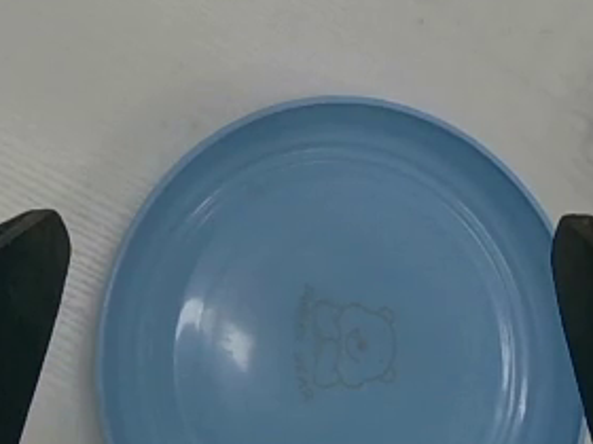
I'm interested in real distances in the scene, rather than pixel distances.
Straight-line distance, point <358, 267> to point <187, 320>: 7.2 centimeters.
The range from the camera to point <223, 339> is 32.0 centimeters.
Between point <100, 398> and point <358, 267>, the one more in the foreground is point <100, 398>.
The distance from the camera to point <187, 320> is 31.7 centimeters.
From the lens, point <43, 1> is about 32.7 centimeters away.
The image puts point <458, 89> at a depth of 37.6 centimeters.
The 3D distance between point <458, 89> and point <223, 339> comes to 15.7 centimeters.
